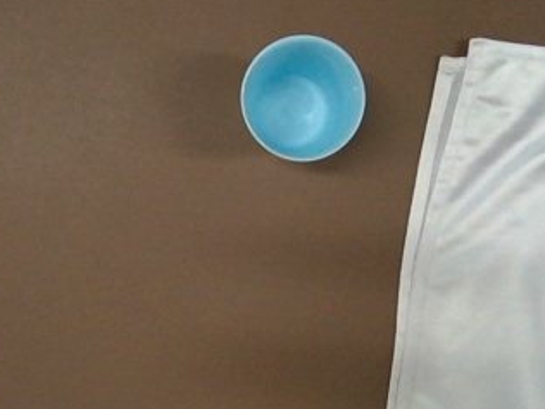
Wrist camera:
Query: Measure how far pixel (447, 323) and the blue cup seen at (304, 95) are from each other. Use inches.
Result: 8 inches
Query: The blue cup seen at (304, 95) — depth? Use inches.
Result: 20 inches
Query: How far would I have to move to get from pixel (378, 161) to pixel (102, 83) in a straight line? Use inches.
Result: 8 inches
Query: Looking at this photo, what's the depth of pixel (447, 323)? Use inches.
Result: 20 inches
